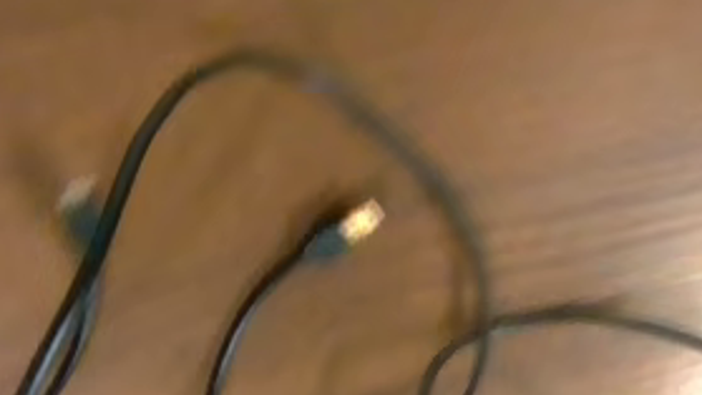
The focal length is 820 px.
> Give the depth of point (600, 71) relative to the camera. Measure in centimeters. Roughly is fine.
I'd estimate 38 cm.
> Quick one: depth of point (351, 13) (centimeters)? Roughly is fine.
36 cm or so.
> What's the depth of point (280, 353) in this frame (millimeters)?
Maybe 372 mm.
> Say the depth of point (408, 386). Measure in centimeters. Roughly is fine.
Looks like 38 cm.
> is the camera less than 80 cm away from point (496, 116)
yes
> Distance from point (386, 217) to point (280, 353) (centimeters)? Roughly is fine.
I'd say 8 cm.
